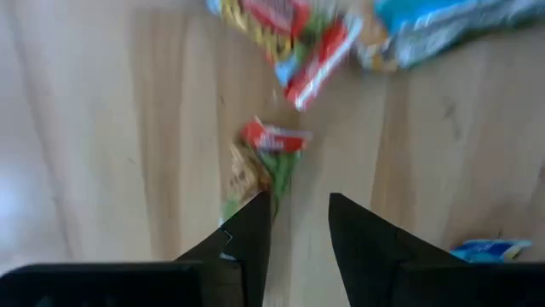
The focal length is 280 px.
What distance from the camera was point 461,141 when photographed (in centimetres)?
14.7

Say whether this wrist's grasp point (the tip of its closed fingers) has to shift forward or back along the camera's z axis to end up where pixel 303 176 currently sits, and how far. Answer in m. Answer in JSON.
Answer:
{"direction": "forward", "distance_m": 0.044}

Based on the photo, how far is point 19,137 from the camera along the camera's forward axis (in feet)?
0.49

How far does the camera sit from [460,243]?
0.540ft

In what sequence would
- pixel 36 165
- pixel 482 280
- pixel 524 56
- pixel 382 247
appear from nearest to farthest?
1. pixel 482 280
2. pixel 382 247
3. pixel 524 56
4. pixel 36 165

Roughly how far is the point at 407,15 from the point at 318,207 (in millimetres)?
104

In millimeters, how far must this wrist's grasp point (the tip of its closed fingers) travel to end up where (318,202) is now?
51

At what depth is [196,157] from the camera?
152 millimetres

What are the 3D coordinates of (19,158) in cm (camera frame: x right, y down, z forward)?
(-14.4, 0.1, 15.4)

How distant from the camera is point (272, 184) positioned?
0.499 ft

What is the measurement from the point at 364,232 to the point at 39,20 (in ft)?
0.57

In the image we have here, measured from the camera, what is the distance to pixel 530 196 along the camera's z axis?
0.508ft

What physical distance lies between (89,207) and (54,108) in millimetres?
59

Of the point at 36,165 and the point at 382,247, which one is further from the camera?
the point at 36,165

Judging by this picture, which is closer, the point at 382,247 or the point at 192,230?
the point at 382,247

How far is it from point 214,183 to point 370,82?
0.326ft

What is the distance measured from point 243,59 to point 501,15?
11.2 centimetres

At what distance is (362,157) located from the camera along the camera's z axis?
5.91 inches

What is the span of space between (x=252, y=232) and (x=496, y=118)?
146 mm

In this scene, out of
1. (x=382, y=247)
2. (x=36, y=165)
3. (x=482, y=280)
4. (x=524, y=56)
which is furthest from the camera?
(x=36, y=165)

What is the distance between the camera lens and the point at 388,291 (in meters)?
0.06

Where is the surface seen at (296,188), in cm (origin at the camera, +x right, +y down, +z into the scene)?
(1.2, 1.8, 15.6)

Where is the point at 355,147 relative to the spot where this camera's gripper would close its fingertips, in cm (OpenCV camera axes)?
(3.3, -2.4, 3.9)

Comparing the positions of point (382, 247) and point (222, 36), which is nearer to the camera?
point (382, 247)

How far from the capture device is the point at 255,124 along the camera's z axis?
145 mm

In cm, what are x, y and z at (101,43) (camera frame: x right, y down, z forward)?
(-8.6, -5.6, 13.6)

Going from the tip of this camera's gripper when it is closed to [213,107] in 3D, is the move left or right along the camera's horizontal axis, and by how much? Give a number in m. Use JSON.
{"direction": "left", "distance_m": 0.042}
